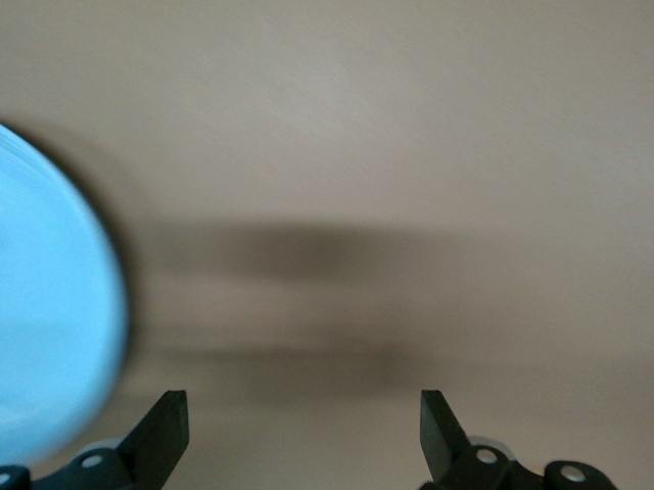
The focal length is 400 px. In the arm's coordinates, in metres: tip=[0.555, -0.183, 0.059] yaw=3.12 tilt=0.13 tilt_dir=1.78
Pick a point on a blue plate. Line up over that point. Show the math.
Blue plate: at (62, 291)
Going straight down, the gripper lands at: (308, 334)
Offset right in the image ≈ -0.127 m
Offset up in the image ≈ 0.033 m
Image right, in the arm's axes = (cos(yaw), sin(yaw)) = (cos(3.12), sin(3.12)) = (-1.000, 0.022)
Image up, in the arm's axes = (-sin(yaw), cos(yaw)) = (-0.022, -1.000)
Move = offset right * image right + offset up * image up = -0.127 * (-1.000, 0.022) + 0.033 * (-0.022, -1.000) = (0.126, -0.036) m
New position = tip + move = (0.555, -0.183) + (0.126, -0.036) = (0.681, -0.219) m
Length of the move = sqrt(0.126^2 + (-0.036)^2) = 0.131 m
Lined up to begin with (within 0.02 m)? 0.131 >= 0.02, so no
